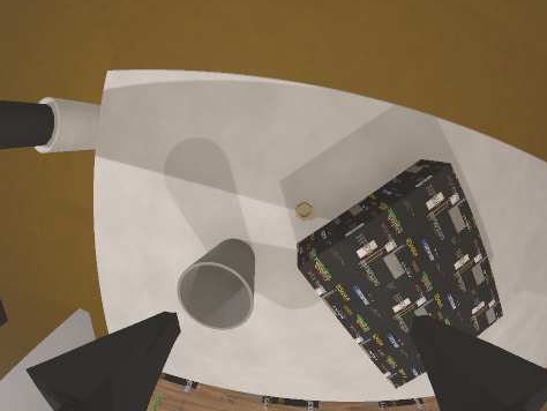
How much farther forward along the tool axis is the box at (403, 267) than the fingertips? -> 16 cm
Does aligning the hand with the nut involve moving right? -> yes
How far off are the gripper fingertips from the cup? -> 23 cm
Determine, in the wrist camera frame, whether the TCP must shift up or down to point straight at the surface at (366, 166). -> up
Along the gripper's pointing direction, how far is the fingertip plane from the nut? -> 22 cm
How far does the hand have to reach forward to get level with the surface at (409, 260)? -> 16 cm
